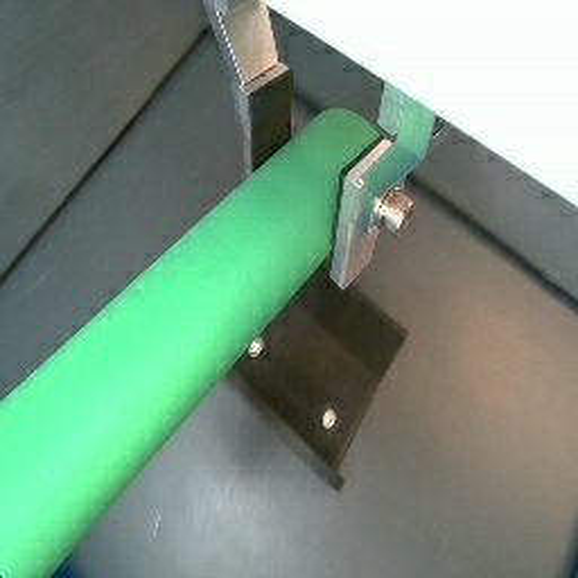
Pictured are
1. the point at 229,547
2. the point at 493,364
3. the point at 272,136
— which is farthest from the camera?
the point at 493,364

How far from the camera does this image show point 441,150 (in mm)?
330

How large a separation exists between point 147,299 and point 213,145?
0.942 ft

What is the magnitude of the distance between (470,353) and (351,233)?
9.24 inches

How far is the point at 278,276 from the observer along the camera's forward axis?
13.0cm

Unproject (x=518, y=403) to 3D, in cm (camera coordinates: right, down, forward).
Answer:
(19.8, 7.0, 29.4)

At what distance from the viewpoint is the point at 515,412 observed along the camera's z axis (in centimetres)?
29.2

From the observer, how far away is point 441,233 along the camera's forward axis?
33.8cm

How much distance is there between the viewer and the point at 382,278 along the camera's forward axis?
1.075 feet

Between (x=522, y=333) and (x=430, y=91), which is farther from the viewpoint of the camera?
(x=522, y=333)

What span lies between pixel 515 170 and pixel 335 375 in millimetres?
209

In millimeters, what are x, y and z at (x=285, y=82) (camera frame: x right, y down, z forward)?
(1, -67, 150)

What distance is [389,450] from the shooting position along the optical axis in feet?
0.945

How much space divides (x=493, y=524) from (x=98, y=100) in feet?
1.508

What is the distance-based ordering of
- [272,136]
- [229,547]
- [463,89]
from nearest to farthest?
[463,89] < [272,136] < [229,547]

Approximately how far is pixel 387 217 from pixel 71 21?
0.366 meters

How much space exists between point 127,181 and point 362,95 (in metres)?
0.248

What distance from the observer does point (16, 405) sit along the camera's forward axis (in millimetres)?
100

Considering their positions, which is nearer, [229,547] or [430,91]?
[430,91]

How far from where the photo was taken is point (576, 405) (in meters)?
0.291

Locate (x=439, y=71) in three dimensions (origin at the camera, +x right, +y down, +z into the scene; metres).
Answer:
(0.029, -0.031, 0.065)

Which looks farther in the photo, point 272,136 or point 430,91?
point 272,136

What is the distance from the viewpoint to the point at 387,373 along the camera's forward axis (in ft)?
0.998
